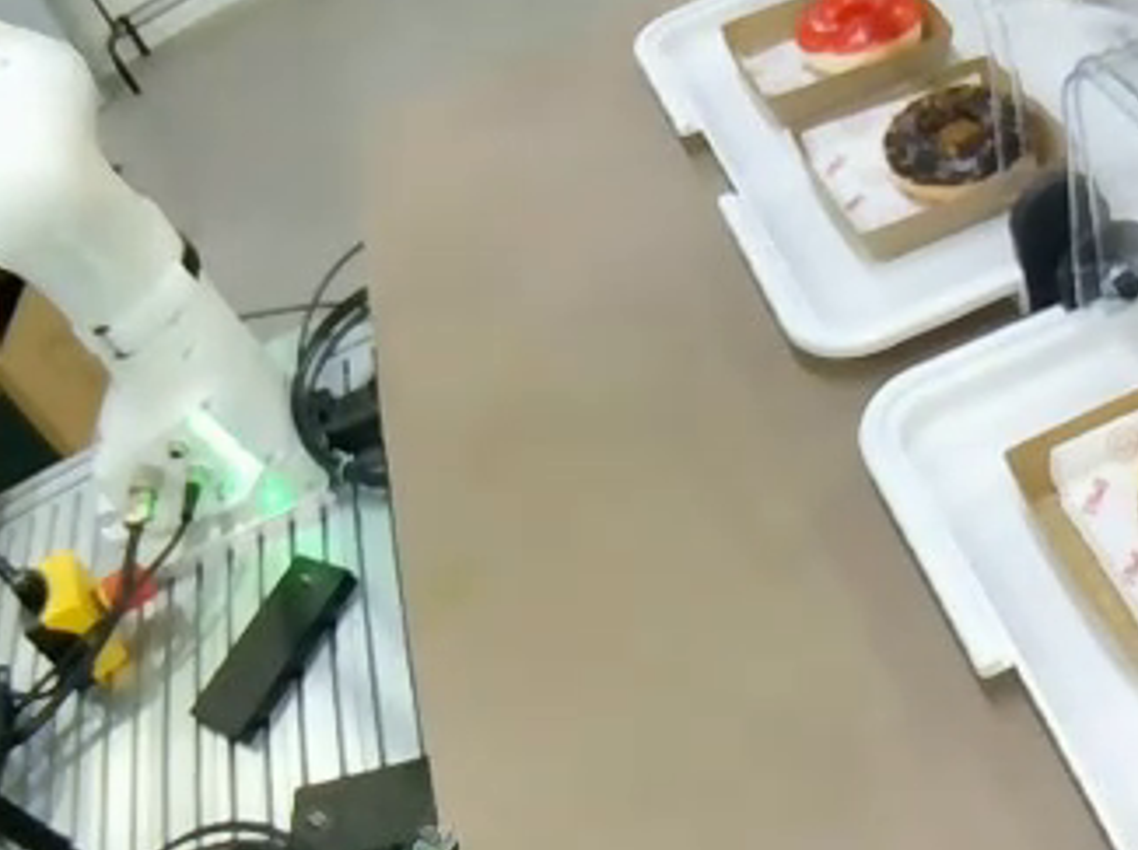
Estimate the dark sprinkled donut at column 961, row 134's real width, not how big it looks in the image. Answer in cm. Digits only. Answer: 9
